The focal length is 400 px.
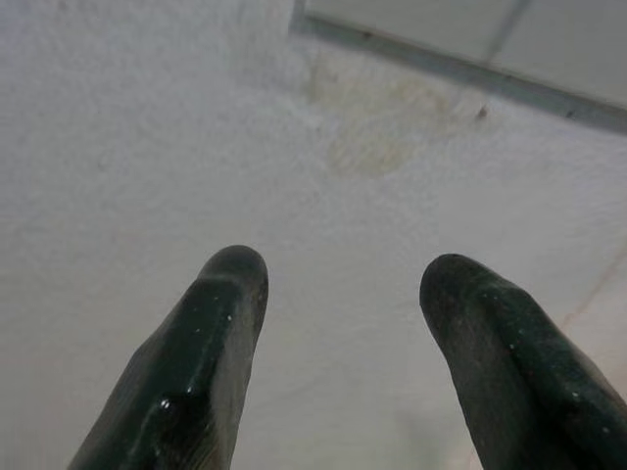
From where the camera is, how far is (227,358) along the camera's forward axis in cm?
6.6

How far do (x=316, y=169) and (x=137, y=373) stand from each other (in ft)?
0.349

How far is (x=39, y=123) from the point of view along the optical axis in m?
0.114

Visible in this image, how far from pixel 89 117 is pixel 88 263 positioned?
0.055 metres

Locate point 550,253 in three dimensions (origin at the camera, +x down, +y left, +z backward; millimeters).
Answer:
(10, -136, -233)

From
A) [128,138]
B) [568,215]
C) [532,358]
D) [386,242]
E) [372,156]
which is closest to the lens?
[532,358]

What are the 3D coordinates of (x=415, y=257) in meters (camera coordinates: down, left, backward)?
(0.011, -0.049, -0.198)

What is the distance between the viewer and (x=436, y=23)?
13.2 centimetres

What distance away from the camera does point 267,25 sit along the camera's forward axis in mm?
118

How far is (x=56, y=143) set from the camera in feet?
0.387

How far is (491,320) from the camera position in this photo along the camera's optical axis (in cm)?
7.1

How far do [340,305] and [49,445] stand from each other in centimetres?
15.3

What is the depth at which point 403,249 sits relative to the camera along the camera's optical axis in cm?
19.2

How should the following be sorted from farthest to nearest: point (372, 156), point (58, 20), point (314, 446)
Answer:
1. point (314, 446)
2. point (372, 156)
3. point (58, 20)

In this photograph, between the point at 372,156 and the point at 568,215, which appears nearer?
the point at 372,156

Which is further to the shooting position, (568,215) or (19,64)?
(568,215)

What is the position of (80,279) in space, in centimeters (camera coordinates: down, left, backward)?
(1.6, 8.7, -14.6)

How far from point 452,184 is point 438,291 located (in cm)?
9.6

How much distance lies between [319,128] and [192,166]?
0.046 m

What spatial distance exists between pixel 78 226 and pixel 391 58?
121 mm

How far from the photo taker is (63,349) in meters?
0.161

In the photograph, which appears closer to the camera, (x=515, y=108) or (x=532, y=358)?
(x=532, y=358)

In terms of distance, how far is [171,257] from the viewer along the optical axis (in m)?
0.153
